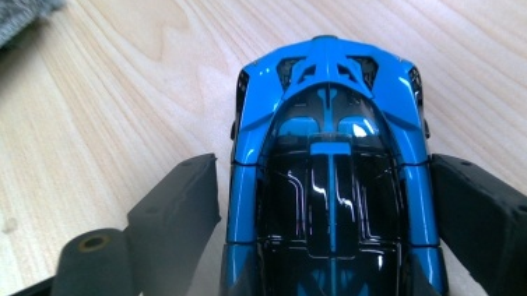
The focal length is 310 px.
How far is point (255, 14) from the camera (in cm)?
16.0
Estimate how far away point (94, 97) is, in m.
0.145
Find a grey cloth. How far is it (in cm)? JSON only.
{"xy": [27, 2], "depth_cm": 15.5}
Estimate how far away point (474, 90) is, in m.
0.131
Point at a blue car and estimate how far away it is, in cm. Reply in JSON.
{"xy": [331, 257], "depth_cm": 6.8}
